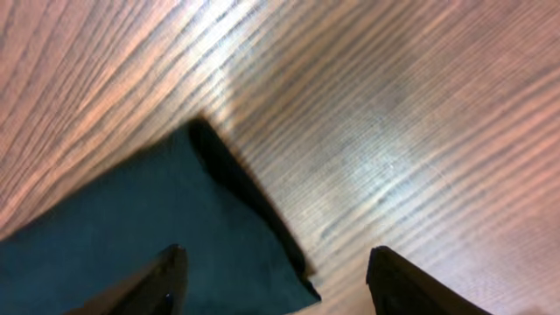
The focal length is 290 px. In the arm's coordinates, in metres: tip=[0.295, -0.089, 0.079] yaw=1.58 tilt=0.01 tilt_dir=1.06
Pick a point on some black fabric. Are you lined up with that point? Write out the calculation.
Black fabric: at (156, 205)
Where the gripper would land: (276, 153)
Offset right in the picture ≈ -0.081 m
Offset up in the picture ≈ -0.039 m
Picture right, in the arm's axes = (cos(yaw), sin(yaw)) = (cos(1.58), sin(1.58)) = (-0.009, 1.000)
Picture up, in the arm's axes = (-sin(yaw), cos(yaw)) = (-1.000, -0.009)
Move = offset right × picture right + offset up × picture up = -0.081 × (-0.009, 1.000) + (-0.039) × (-1.000, -0.009) = (0.040, -0.081) m
Target = tip + move = (0.295, -0.089) + (0.040, -0.081) = (0.335, -0.170) m
Length of the move = √(0.040² + (-0.081)²) = 0.090 m
Lined up (within 0.02 m)? 0.090 ≥ 0.02, so no
